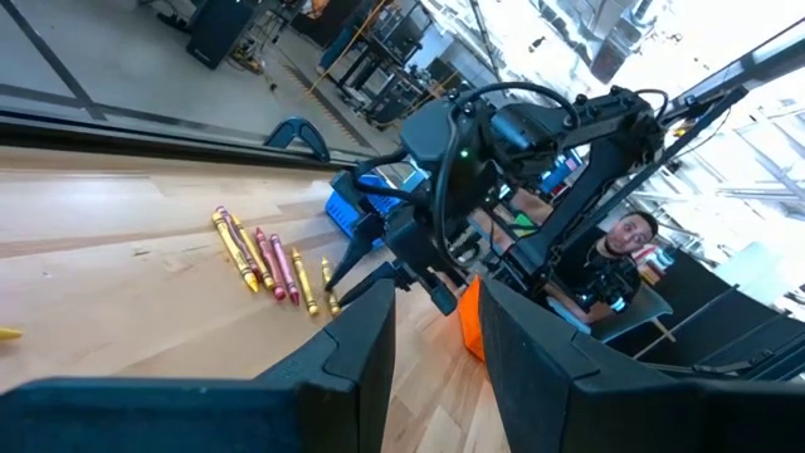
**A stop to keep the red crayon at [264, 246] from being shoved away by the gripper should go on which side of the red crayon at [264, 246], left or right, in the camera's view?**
left

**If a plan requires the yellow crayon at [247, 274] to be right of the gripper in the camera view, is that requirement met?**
no

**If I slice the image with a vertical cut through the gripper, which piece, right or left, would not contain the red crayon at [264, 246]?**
right

